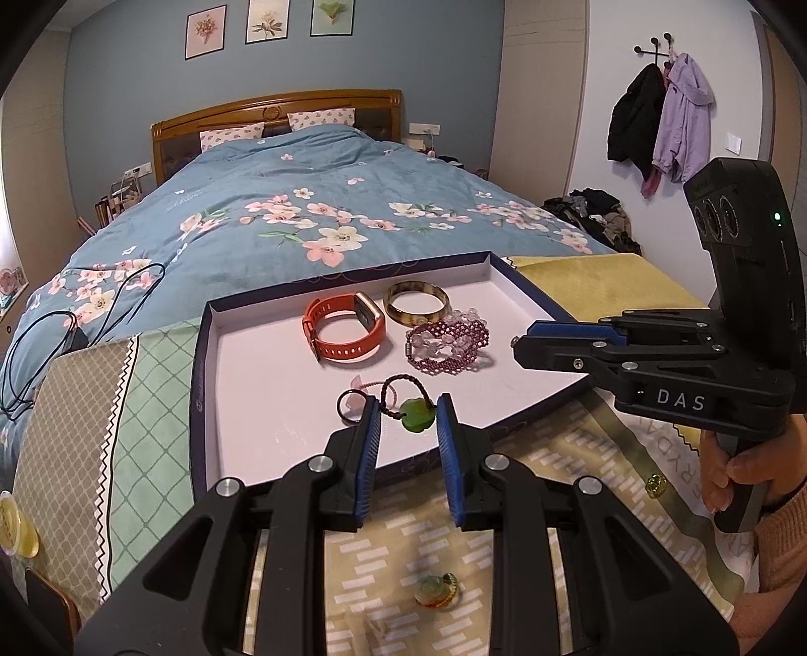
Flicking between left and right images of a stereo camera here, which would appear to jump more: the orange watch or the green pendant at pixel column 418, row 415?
the green pendant
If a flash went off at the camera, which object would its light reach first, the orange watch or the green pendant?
the green pendant
